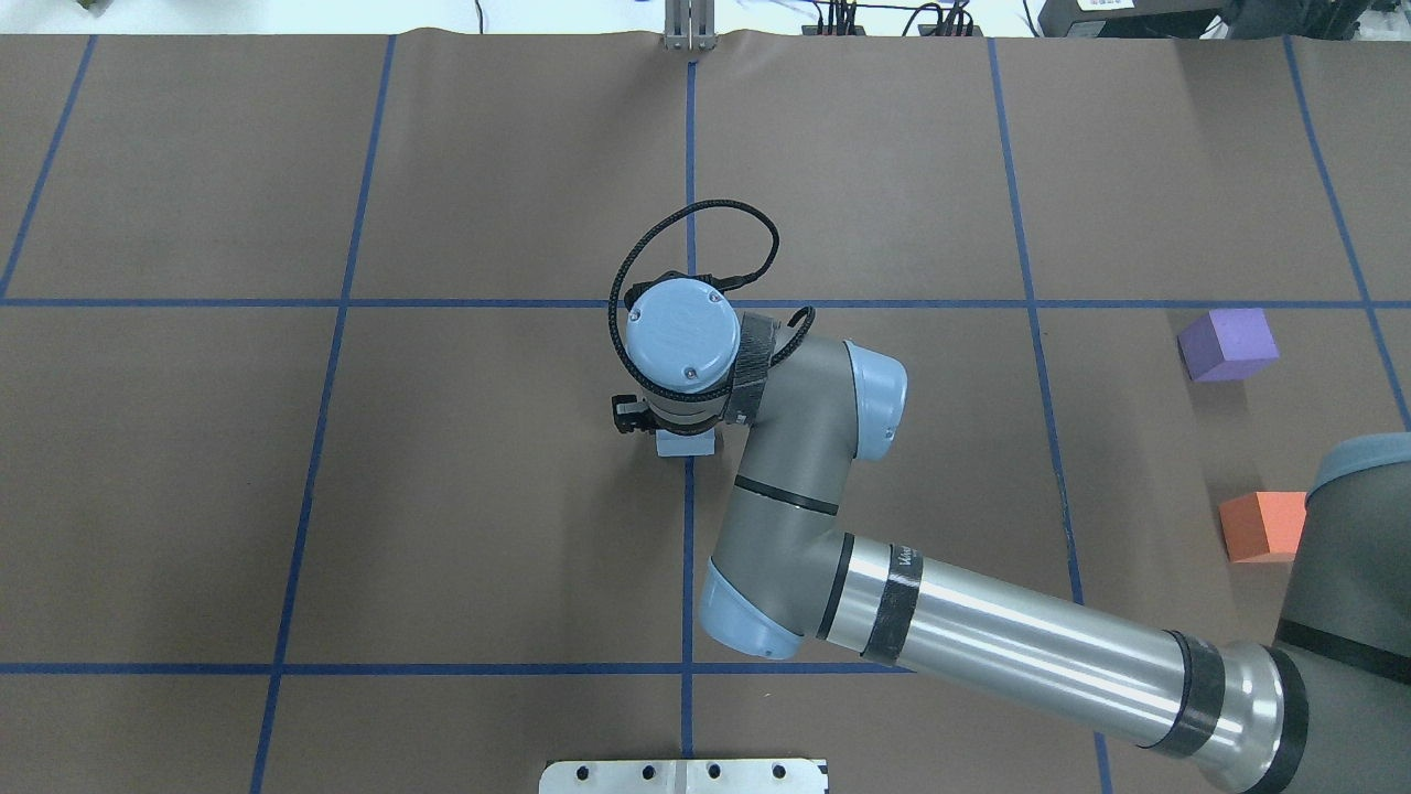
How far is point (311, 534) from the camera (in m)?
0.797
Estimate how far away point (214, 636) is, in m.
0.762
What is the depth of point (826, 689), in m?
0.754
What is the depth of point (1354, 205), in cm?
95.5
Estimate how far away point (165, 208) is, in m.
0.934
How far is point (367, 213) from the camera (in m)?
0.935
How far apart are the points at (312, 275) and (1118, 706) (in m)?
0.899
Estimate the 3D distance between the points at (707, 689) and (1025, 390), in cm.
47.4
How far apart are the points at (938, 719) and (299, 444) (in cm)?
71.6
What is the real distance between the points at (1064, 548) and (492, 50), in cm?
93.2
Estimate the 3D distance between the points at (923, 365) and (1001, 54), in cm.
47.6
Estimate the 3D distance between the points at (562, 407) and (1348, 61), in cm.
113.9
